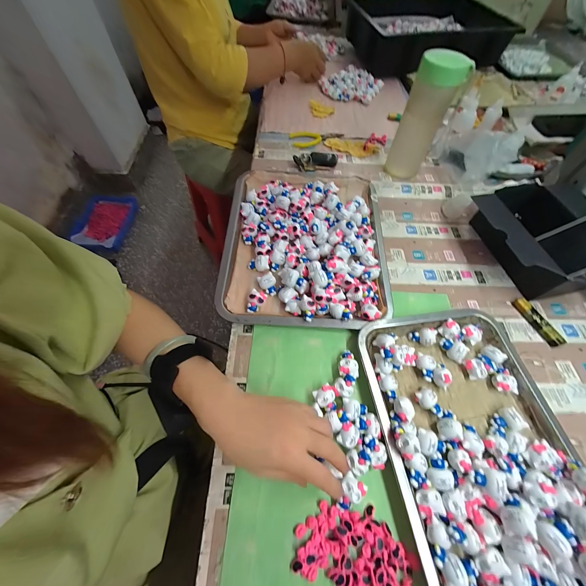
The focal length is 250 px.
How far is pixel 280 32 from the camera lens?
78.7 centimetres

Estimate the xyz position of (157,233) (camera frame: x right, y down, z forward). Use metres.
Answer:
(-0.807, -0.355, 1.510)

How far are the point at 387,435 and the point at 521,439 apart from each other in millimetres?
153

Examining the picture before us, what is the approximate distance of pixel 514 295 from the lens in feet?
1.365

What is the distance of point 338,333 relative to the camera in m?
0.369

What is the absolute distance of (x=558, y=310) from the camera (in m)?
0.409

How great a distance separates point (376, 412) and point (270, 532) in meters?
0.165

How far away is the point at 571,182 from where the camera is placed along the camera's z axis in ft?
1.533

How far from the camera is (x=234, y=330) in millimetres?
367

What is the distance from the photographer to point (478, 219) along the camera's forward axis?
0.481 meters

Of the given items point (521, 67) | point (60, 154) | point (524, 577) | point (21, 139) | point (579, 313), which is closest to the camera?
point (524, 577)

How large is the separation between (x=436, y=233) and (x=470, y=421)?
320 mm

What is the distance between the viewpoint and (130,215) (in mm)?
1591

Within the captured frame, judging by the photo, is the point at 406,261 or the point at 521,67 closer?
the point at 406,261

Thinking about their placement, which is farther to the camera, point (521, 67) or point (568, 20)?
point (568, 20)

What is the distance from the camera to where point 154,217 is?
157.5 cm

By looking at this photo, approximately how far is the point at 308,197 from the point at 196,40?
47.9cm

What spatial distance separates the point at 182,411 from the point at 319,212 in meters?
0.349

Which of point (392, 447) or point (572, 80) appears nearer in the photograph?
point (392, 447)

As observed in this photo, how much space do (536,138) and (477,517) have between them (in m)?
0.702

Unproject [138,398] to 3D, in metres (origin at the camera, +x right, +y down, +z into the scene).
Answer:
(-0.231, 0.157, 0.381)

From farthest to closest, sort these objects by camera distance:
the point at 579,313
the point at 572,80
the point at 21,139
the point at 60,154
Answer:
the point at 60,154 → the point at 21,139 → the point at 572,80 → the point at 579,313

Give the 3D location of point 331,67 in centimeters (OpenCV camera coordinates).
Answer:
(12.1, -70.2, 79.4)
